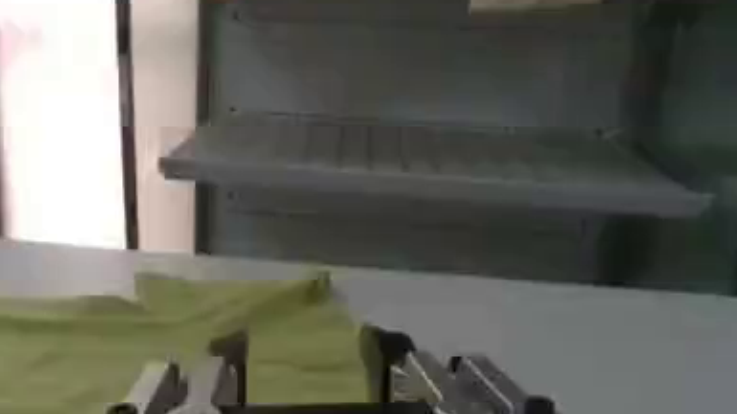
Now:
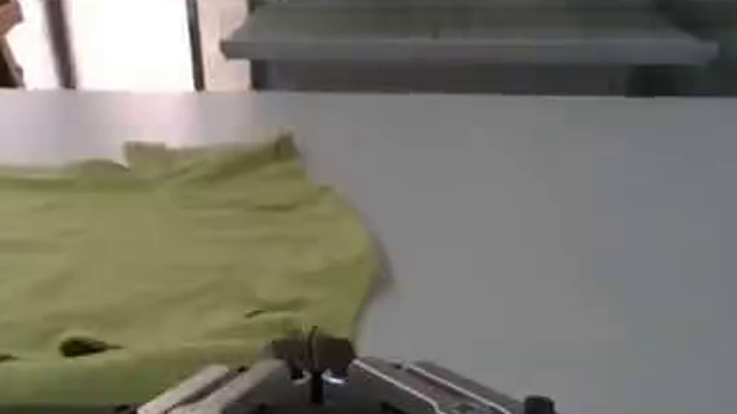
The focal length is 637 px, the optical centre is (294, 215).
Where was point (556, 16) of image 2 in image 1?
[531, 151]
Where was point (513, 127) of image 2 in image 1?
[542, 343]
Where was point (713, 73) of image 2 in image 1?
[703, 226]
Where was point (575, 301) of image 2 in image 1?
out of view
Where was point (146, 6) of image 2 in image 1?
[85, 105]
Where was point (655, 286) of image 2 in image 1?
out of view
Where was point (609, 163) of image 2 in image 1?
out of view
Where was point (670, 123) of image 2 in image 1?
out of view
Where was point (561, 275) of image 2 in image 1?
out of view
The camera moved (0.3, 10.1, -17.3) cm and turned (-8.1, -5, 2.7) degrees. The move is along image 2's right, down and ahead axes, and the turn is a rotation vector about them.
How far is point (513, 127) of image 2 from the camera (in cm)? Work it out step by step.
In image 1: (542, 343)
Lens distortion: small
Corrected for the turn = (542, 343) rotated by (8.1, 5, -2.7) degrees = (607, 241)
Parallax in y = 241 - 127 = 114 px
Pixels from centre = 241 - 215 = 26 px
Depth = (focal length * move down - pixels from centre * move ahead) / parallax = (637 * 10.1 - 26 * (-17.3)) / 114 = (6433.7 - (-449.8)) / 114 = 6883.5 / 114 = 60.4 cm
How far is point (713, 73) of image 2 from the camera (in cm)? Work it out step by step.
In image 1: (703, 226)
Lens distortion: small
Corrected for the turn = (703, 226) rotated by (8.1, 5, -2.7) degrees = (789, 111)
Parallax in x = 789 - 713 = 76 px
Pixels from centre = 789 - 294 = 495 px
Depth = (focal length * move right - pixels from centre * move ahead) / parallax = (637 * 0.3 - 495 * (-17.3)) / 76 = (191.1 - (-8563.5)) / 76 = 8754.6 / 76 = 115.2 cm
